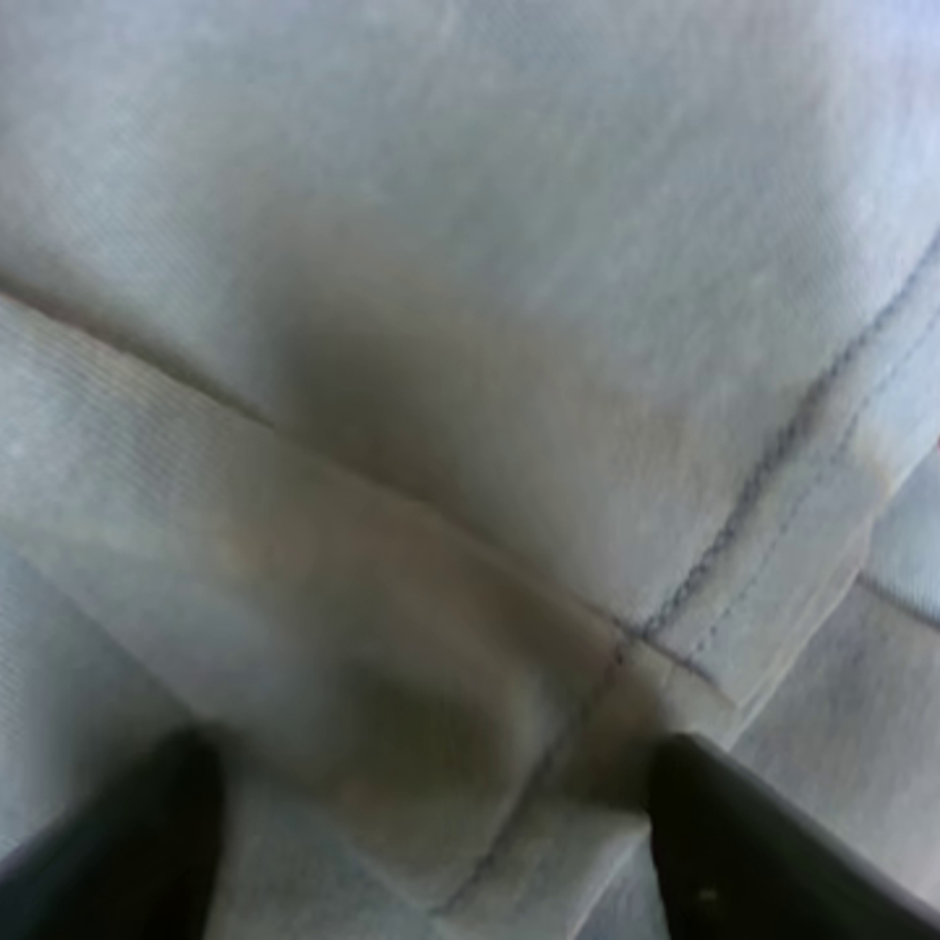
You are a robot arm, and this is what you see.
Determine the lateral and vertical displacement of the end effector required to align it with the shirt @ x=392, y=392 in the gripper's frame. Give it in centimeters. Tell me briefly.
Go 0.5 centimeters to the left and 3.8 centimeters up.
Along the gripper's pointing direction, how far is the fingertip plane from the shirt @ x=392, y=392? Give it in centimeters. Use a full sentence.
Only counting the approach direction, the shirt @ x=392, y=392 is forward of the fingertip plane by 2.1 centimeters.
